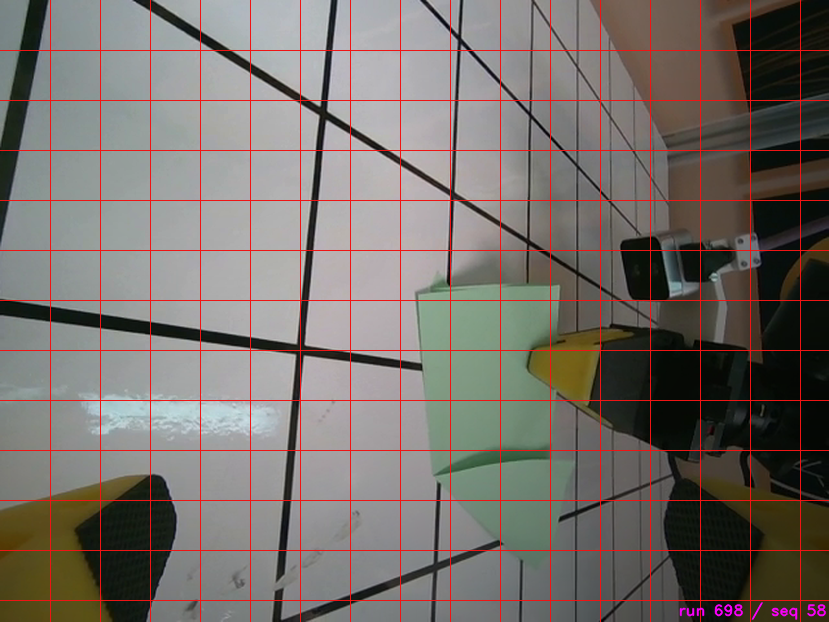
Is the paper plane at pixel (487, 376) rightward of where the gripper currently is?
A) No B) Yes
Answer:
B
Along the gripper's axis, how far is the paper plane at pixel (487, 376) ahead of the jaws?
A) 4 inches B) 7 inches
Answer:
B
